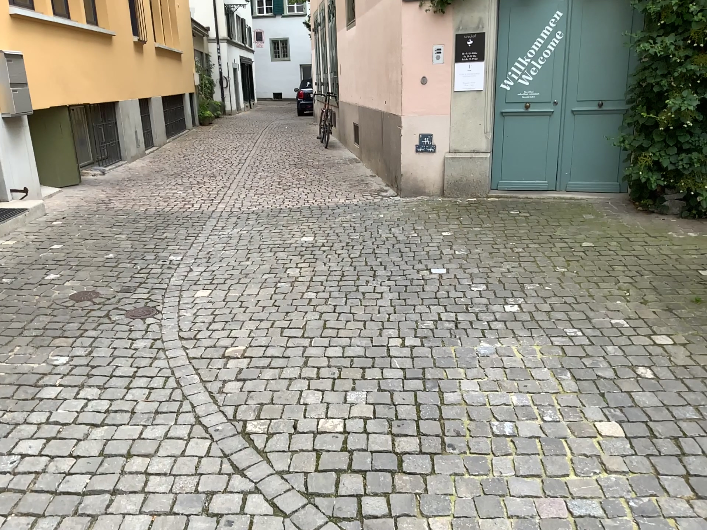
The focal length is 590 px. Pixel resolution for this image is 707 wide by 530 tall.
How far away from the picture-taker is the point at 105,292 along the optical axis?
4.07 m

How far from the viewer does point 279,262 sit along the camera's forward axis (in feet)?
15.2

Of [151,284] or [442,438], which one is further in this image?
[151,284]

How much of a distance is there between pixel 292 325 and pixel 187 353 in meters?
0.63

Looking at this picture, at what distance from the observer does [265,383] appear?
9.47 ft

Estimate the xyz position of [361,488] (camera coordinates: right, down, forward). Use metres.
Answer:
(0.05, 0.83, 2.17)

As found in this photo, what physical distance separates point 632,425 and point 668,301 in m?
1.47

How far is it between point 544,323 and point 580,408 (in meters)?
0.89

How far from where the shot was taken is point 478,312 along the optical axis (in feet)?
11.9

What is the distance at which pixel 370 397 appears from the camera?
9.02 feet

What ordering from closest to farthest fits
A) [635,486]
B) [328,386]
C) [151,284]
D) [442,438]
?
[635,486] < [442,438] < [328,386] < [151,284]

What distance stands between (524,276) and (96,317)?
2.87 m

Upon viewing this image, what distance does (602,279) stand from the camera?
4.05 metres

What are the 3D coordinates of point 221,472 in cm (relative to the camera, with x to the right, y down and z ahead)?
(-49, 80, 227)

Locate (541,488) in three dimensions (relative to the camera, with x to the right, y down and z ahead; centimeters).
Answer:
(71, 82, 216)

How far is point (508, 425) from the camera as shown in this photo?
8.27ft

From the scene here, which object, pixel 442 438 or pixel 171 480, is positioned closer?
pixel 171 480

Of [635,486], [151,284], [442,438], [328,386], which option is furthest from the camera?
[151,284]

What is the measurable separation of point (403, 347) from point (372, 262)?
1433mm

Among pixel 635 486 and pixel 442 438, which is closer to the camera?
pixel 635 486

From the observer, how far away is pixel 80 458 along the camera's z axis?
7.66 feet

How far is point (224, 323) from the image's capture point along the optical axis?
358 cm

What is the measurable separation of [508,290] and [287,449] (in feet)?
6.91
